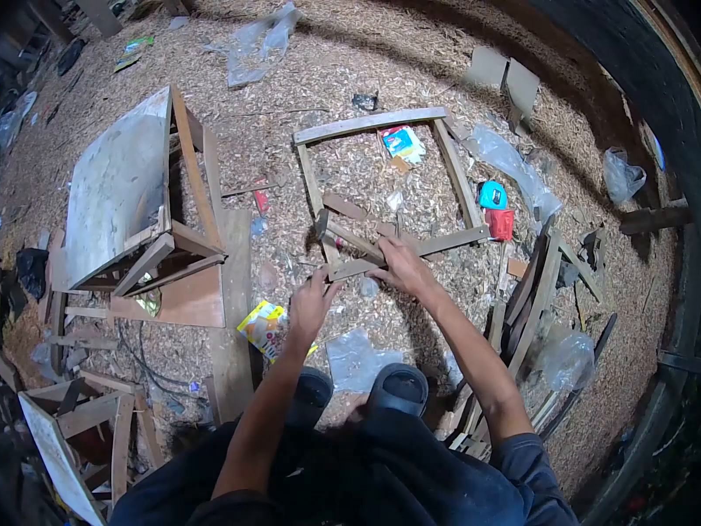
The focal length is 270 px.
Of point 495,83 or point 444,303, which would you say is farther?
point 495,83

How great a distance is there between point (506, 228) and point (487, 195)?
89 mm

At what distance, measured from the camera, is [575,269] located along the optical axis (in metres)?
0.55

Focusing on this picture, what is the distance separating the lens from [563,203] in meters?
0.60

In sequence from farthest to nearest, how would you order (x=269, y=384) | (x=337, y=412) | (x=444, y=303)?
1. (x=337, y=412)
2. (x=444, y=303)
3. (x=269, y=384)

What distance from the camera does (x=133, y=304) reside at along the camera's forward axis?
482 mm

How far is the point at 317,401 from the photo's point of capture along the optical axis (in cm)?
47.9

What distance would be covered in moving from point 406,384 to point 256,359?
32.3cm

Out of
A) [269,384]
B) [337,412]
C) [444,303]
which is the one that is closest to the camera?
[269,384]

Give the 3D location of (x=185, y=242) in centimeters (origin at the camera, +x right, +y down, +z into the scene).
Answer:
(-26.9, -3.4, 38.1)

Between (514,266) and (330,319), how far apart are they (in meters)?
0.46

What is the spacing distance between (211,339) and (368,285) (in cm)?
35.5

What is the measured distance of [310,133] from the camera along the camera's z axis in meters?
0.51

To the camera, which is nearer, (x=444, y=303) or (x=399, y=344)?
(x=444, y=303)

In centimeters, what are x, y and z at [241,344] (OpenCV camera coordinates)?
(-22.5, 17.0, 51.2)

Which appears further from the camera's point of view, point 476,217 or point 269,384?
point 476,217

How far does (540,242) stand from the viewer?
1.882 ft

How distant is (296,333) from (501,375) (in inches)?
13.47

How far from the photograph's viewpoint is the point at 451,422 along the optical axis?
539 mm

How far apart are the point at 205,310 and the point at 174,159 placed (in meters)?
0.40

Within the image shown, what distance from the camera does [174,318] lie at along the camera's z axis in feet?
1.61

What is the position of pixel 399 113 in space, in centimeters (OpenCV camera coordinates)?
(11.1, -33.4, 53.3)

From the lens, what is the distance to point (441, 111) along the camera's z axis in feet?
1.75
